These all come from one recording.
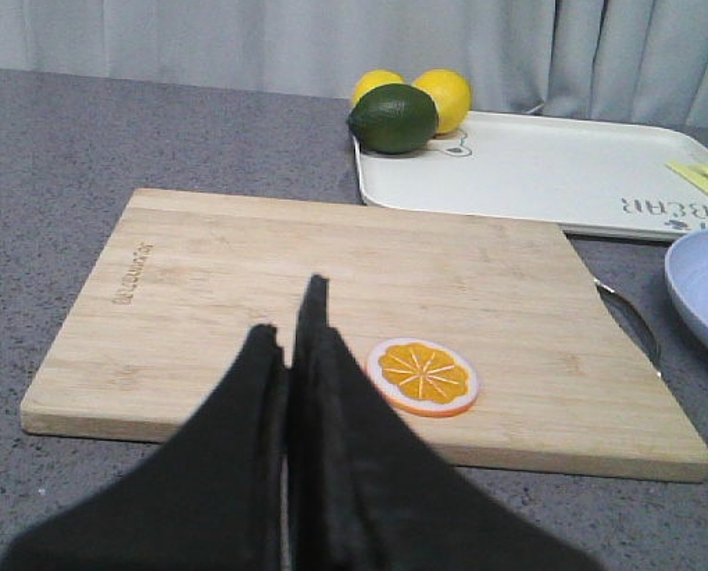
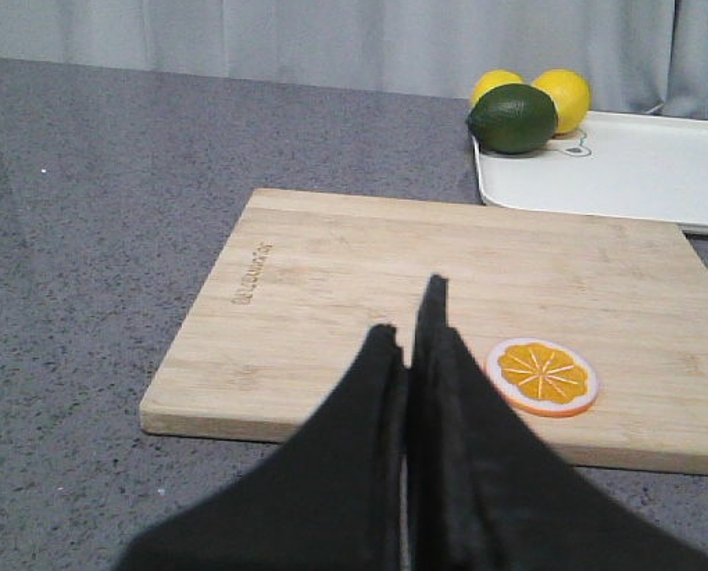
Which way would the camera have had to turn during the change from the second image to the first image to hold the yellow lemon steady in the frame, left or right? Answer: left
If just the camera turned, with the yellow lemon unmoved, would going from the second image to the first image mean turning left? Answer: no
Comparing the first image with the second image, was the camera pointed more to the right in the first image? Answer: yes
